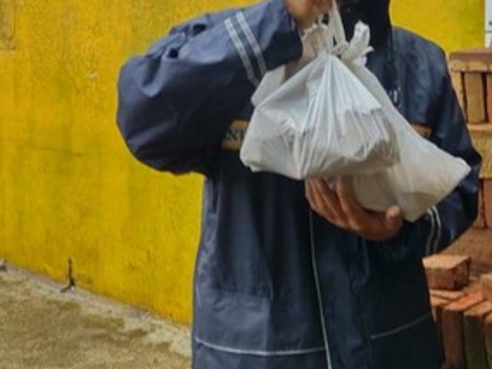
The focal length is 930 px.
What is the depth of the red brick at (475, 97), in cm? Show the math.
Edges: (474, 72), (476, 123)
Physical span ≈ 14.2 cm
Span in the image = √((476 - 474)² + (123 - 72)²) = 51 px
Distance = focal length · physical span / span in the image = 930 · 14.2 / 51 = 258.9 cm
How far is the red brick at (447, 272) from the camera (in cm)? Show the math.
Edges: (425, 272), (470, 272)
Physical span ≈ 11.6 cm
Span in the image = 470 - 425 = 45 px
Distance = focal length · physical span / span in the image = 930 · 11.6 / 45 = 239.7 cm
